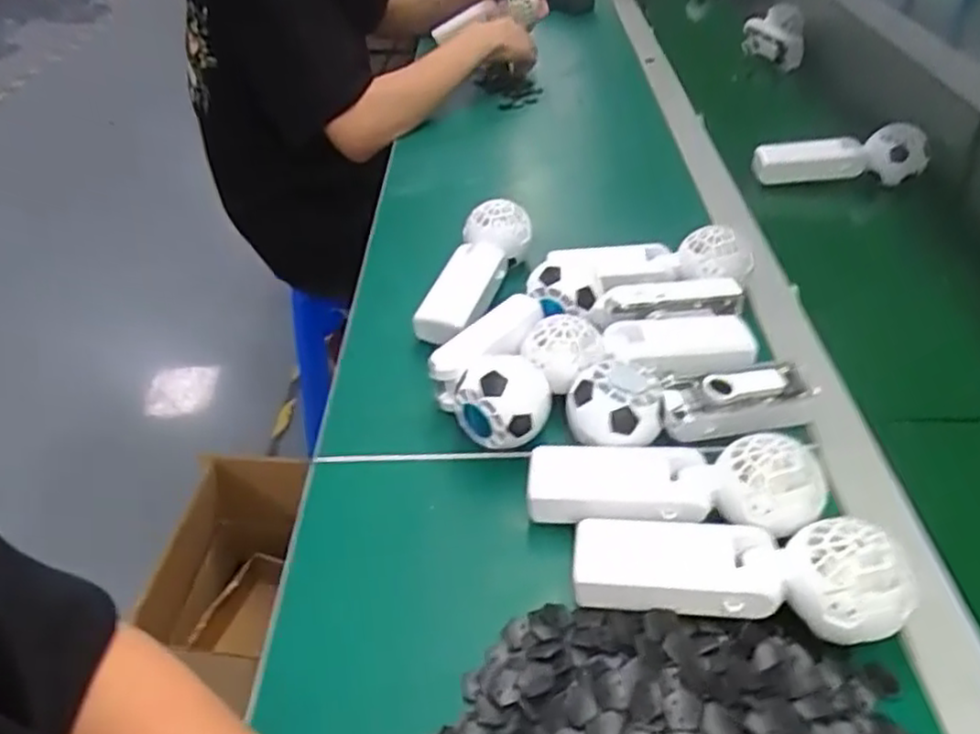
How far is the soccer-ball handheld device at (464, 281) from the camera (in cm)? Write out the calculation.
Endpoints: (515, 202), (436, 346)
True span ≈ 14.0 cm
Span in the image = √((515 - 436)² + (346 - 202)²) = 164 px
Focal length ≈ 720 px
Distance = focal length × true span / span in the image = 720 × 14.0 / 164 = 61.5 cm
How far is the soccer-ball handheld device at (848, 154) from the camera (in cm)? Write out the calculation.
Endpoints: (754, 177), (927, 149)
True span ≈ 19.0 cm
Span in the image = √((927 - 754)² + (177 - 149)²) = 175 px
Distance = focal length × true span / span in the image = 720 × 19.0 / 175 = 78.2 cm
